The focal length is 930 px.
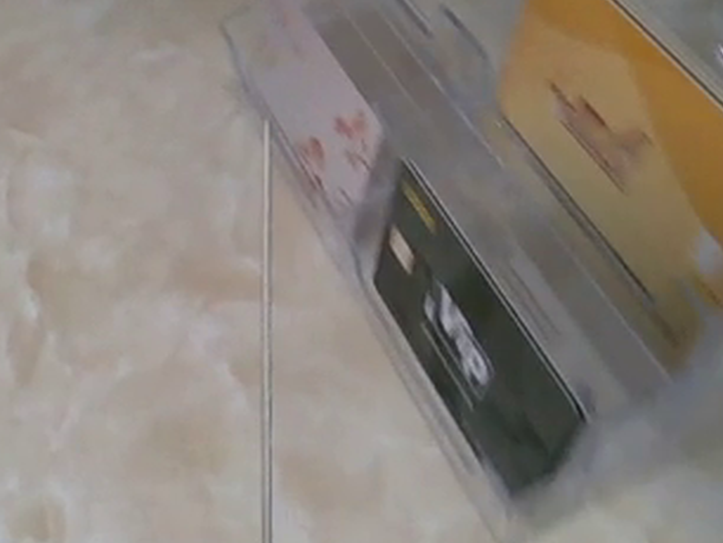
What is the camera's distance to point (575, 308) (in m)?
0.22

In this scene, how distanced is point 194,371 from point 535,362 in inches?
4.77

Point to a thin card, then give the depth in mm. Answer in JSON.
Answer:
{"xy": [265, 369], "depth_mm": 285}

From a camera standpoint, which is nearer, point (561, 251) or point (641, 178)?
point (641, 178)

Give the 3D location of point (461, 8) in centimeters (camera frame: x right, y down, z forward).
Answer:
(3.6, -9.6, 34.4)

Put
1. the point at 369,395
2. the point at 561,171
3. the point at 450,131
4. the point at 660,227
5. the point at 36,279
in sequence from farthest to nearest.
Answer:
the point at 36,279, the point at 369,395, the point at 450,131, the point at 561,171, the point at 660,227

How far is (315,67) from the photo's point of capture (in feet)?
0.95

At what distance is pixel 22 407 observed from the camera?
303 mm

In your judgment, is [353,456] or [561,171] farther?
[353,456]

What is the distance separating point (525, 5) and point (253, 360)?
5.28 inches

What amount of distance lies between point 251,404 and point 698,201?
147 mm

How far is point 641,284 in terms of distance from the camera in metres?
0.21

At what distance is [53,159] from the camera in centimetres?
35.7

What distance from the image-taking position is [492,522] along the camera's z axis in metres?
0.25

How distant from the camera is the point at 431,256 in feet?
0.82

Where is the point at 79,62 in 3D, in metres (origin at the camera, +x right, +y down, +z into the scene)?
(-0.119, -0.088, 0.382)

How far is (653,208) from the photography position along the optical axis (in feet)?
0.67
